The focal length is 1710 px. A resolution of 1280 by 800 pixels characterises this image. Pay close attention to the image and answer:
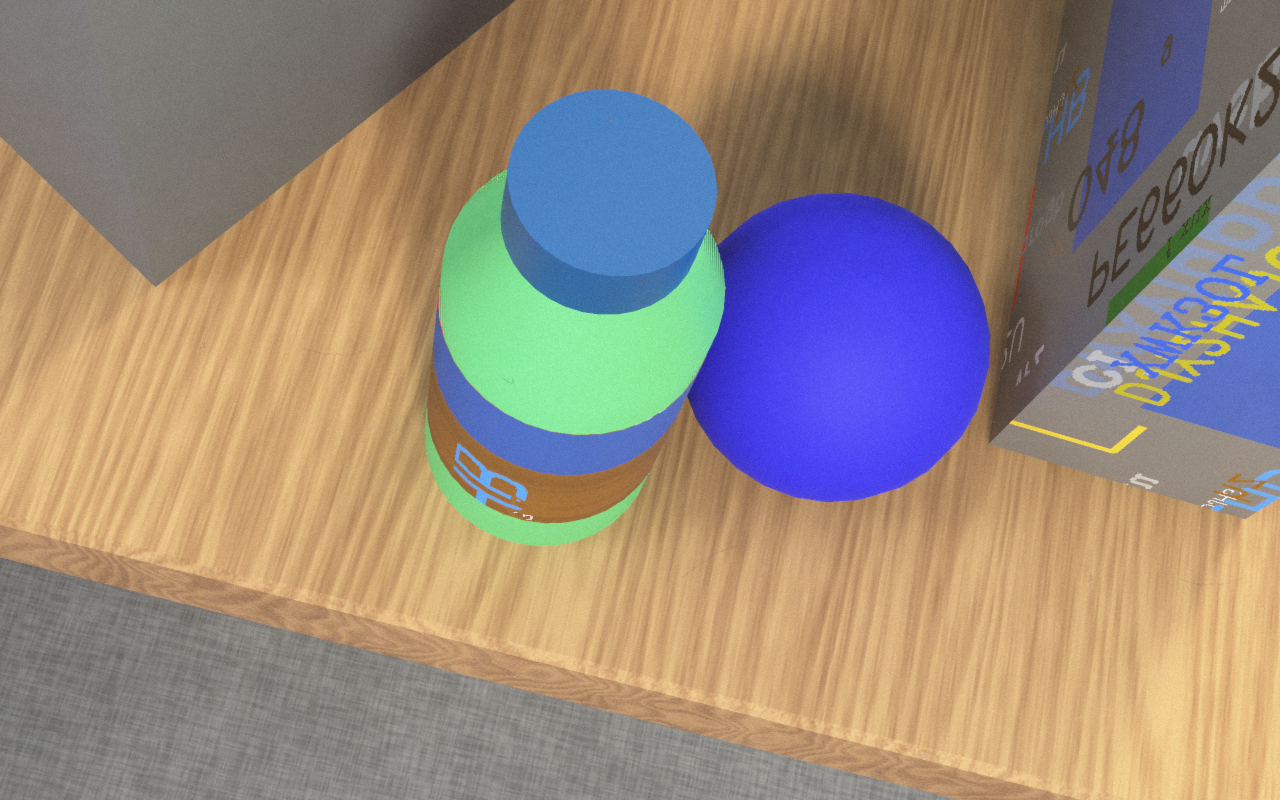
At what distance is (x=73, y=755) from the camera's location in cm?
92.1

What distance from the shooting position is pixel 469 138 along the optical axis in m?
0.360

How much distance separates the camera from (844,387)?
0.966 ft

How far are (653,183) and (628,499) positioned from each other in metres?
0.097

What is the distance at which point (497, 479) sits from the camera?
30.0cm

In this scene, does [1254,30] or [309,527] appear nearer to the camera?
[1254,30]

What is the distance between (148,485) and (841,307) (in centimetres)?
13.5

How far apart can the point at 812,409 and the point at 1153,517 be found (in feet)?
0.318

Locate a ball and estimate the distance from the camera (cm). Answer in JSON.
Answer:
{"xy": [841, 348], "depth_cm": 29.3}

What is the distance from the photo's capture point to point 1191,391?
0.310 m

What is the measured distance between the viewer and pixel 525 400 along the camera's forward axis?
26.4 cm

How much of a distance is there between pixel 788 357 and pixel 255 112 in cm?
10.9

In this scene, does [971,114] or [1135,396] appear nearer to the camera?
[1135,396]

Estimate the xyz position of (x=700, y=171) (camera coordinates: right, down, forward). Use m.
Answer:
(0.009, -0.033, 0.245)

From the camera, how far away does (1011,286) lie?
0.367 metres

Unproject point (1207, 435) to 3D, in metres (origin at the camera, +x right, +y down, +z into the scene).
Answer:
(0.108, 0.007, 0.324)

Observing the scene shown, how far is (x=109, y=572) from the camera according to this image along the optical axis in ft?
1.091

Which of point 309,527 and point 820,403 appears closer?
point 820,403
